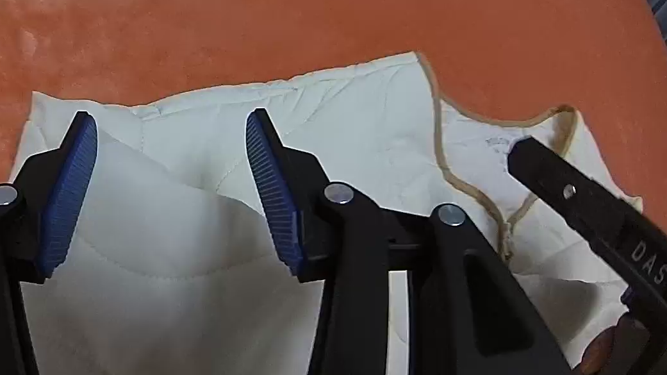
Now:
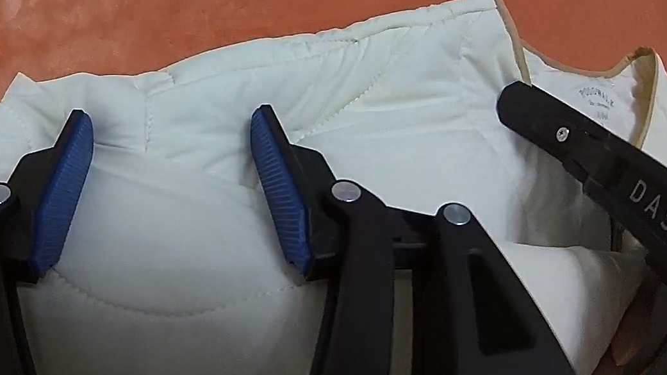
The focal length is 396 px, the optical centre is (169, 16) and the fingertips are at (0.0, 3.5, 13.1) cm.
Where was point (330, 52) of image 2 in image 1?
[274, 97]
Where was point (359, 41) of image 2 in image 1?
[297, 90]
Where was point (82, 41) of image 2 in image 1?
[87, 79]
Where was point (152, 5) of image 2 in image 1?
[141, 52]
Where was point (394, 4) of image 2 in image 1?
[332, 60]
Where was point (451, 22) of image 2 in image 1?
[372, 76]
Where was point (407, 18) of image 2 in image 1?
[337, 74]
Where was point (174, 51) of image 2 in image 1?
[157, 91]
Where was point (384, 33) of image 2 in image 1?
[316, 85]
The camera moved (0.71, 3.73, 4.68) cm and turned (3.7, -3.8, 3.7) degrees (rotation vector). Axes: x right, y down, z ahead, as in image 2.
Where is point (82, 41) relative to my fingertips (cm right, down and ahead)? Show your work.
In image 1: (87, 79)
Lens distortion: small
With the camera's turn undone = (87, 79) rotated by (-3.7, 3.8, -3.7) degrees = (118, 109)
Parallax in y = 109 - 41 = 68 px
Pixels from centre = 109 - 16 = 93 px
Depth = (focal length * move down - pixels from centre * move ahead) / parallax = (396 * 3.73 - 93 * 4.68) / 68 = (1477.08 - 435.24) / 68 = 1041.84 / 68 = 15.3 cm
Right of the camera = (x - centre x) * depth / focal length = (82 - 169) * 15.3 / 396 = -3.4 cm
Down from the camera = (y - centre y) * depth / focal length = (41 - 16) * 15.3 / 396 = 1.0 cm
From the fingertips = (right, down, depth) - fingertips = (-3.4, 1.0, 15.3) - (0.0, 3.5, 13.1) = (-3.4, -2.5, 2.2) cm
Between the fingers? no
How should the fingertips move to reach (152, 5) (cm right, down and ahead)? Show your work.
In image 1: (141, 52)
Lens distortion: small
With the camera's turn undone = (141, 52) rotated by (-3.7, 3.8, -3.7) degrees = (170, 79)
Parallax in y = 79 - 5 = 74 px
Pixels from centre = 79 - 16 = 63 px
Depth = (focal length * move down - pixels from centre * move ahead) / parallax = (396 * 3.73 - 63 * 4.68) / 74 = (1477.08 - 294.84) / 74 = 1182.24 / 74 = 16.0 cm
Right of the camera = (x - centre x) * depth / focal length = (152 - 169) * 16.0 / 396 = -0.7 cm
Down from the camera = (y - centre y) * depth / focal length = (5 - 16) * 16.0 / 396 = -0.4 cm
From the fingertips = (right, down, depth) - fingertips = (-0.7, -0.4, 16.0) - (0.0, 3.5, 13.1) = (-0.7, -3.9, 2.9) cm
Between the fingers? no
